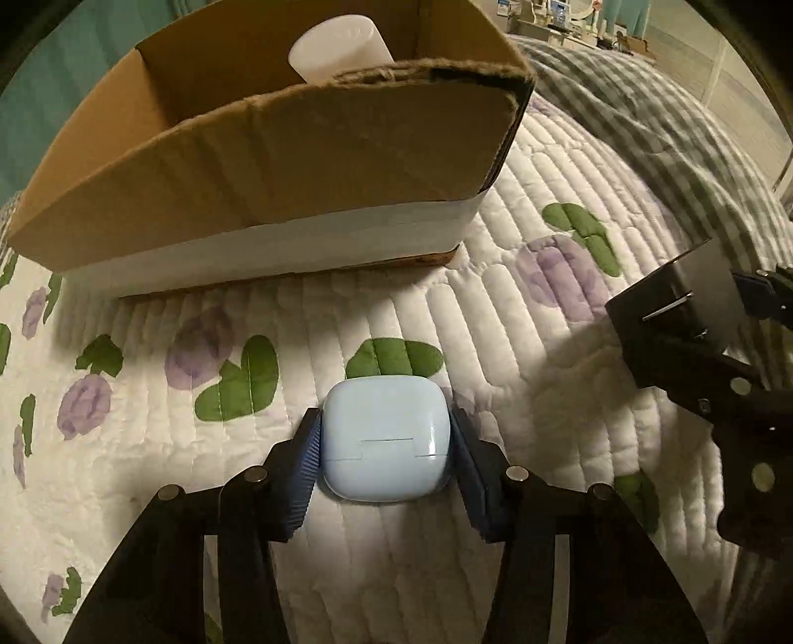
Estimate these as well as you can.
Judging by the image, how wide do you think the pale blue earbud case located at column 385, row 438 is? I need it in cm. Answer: 4.4
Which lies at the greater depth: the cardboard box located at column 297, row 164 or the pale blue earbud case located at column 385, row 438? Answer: pale blue earbud case
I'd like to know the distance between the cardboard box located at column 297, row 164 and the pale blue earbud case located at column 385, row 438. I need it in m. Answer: 0.086
